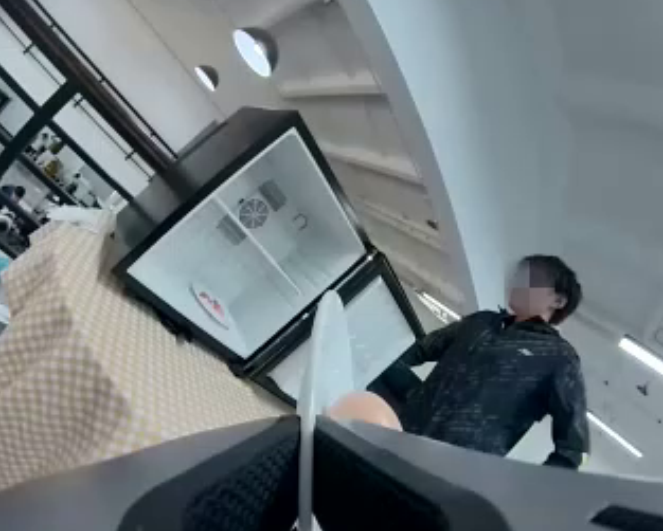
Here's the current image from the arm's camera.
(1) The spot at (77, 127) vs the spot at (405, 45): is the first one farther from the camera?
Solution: Yes.
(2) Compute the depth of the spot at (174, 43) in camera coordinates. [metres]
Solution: 4.09 meters.
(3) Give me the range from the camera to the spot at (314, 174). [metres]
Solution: 0.66 meters.
